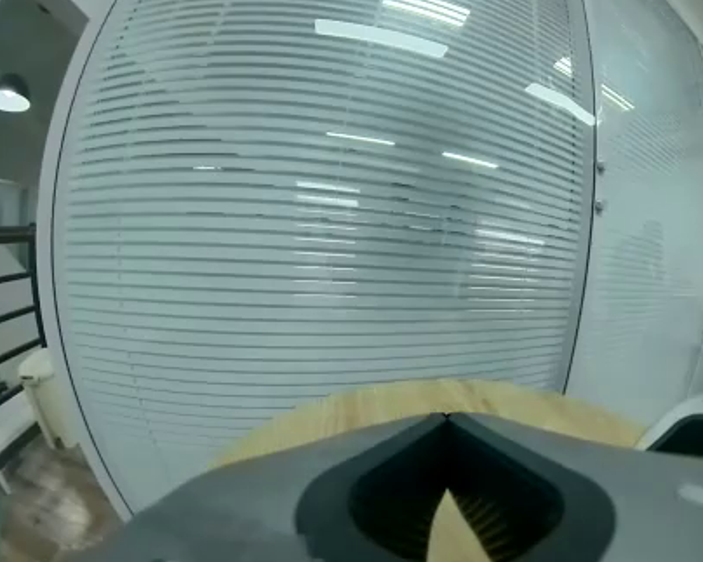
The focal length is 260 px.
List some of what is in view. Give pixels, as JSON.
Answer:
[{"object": "table", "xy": [317, 425]}]

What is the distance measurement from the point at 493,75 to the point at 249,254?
547 mm

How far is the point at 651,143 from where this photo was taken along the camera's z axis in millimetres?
376

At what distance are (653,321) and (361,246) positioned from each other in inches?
36.25

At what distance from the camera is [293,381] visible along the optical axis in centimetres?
45.7

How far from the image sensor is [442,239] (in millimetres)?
424

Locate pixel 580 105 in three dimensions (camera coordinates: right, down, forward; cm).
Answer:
(49.0, -41.6, 37.4)

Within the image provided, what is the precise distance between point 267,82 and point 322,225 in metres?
0.257

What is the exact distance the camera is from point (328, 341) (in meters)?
0.447

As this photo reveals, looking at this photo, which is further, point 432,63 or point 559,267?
point 559,267

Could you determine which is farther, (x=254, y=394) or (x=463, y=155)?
(x=254, y=394)

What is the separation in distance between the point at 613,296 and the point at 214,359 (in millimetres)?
888

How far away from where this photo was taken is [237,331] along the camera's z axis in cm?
44.0

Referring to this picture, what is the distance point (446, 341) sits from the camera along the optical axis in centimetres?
45.3

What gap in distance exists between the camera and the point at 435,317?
1.458 feet

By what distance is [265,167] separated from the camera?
1.318 feet

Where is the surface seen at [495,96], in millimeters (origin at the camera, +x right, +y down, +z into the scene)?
(249, -357, 380)
